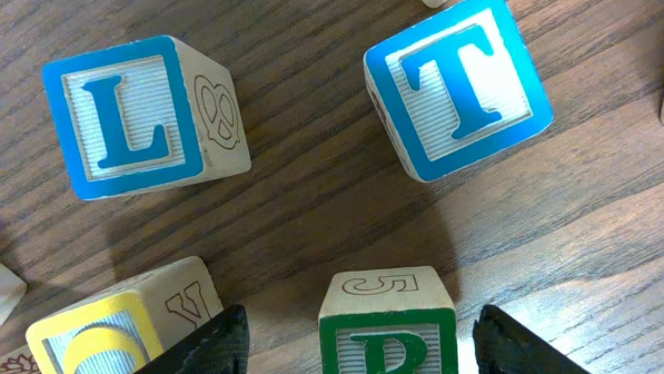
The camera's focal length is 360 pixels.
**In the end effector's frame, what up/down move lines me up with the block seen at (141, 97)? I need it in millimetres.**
Move 58 mm up.

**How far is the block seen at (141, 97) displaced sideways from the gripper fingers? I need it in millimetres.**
44 mm to the left or so.

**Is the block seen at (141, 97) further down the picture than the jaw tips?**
No.

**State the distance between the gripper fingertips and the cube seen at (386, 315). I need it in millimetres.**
Something like 21 mm.

